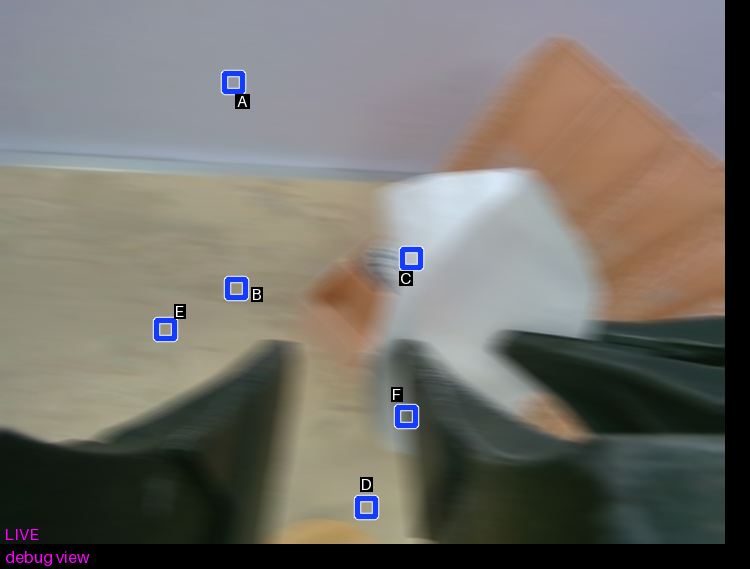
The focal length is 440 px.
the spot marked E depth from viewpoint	47 cm.
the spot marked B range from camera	51 cm.
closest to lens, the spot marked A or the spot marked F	The spot marked F.
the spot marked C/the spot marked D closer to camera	The spot marked C.
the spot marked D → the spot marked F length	36 cm.
